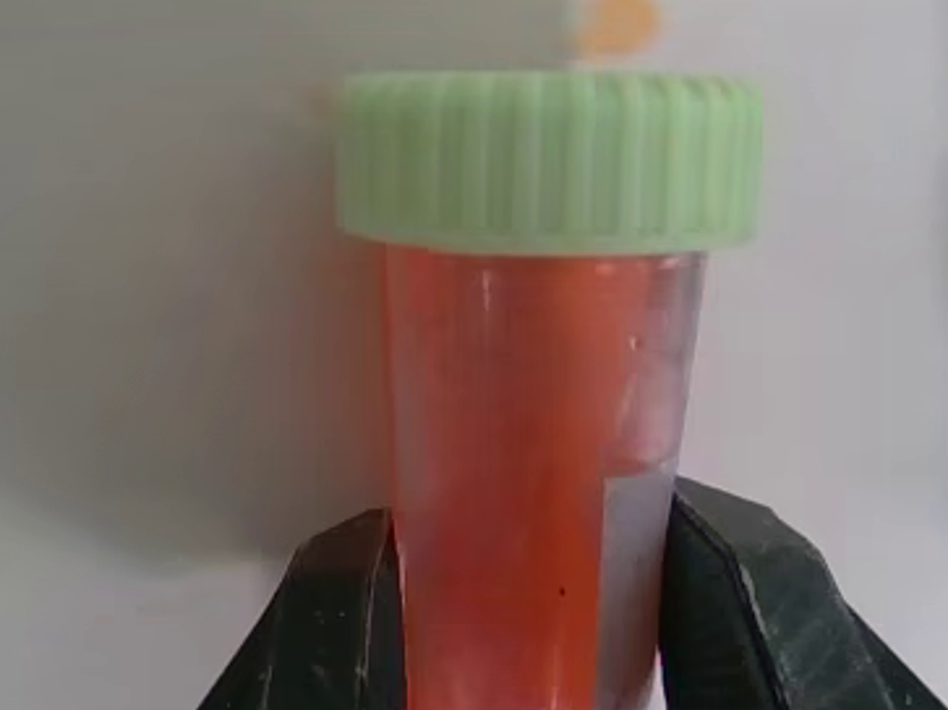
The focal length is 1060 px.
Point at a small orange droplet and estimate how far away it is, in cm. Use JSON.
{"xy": [622, 16], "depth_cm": 9.4}
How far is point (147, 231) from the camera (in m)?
0.089
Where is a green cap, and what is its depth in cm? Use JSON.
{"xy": [575, 163], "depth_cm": 7.1}
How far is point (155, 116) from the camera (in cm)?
8.6
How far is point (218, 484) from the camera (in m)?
0.100
